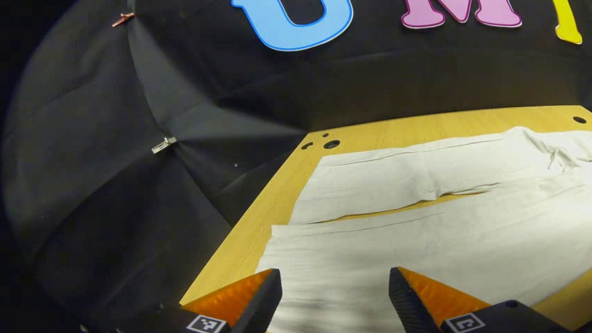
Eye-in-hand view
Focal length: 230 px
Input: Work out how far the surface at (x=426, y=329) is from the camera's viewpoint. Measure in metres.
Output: about 0.056 m
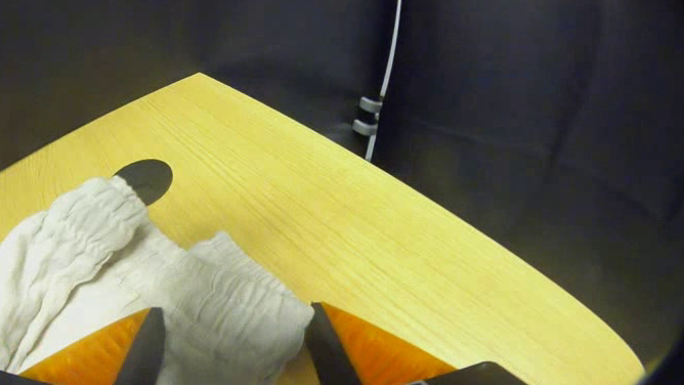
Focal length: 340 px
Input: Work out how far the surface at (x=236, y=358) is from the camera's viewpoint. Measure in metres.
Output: about 0.120 m
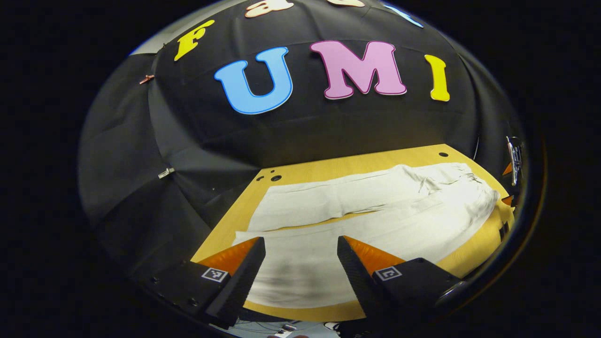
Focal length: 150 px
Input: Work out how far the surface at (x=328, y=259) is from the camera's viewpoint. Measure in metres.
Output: about 0.249 m
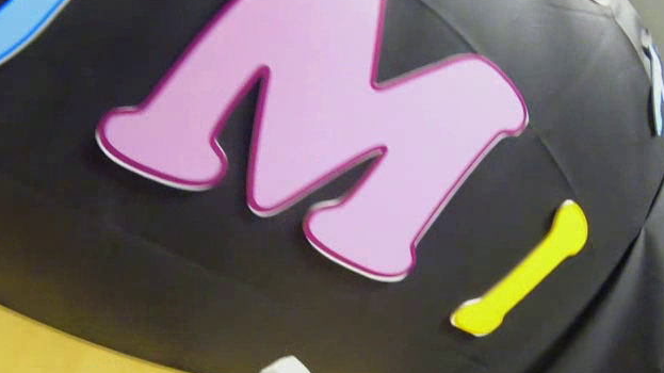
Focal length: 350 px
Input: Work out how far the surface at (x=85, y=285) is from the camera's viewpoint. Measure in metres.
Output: about 0.297 m
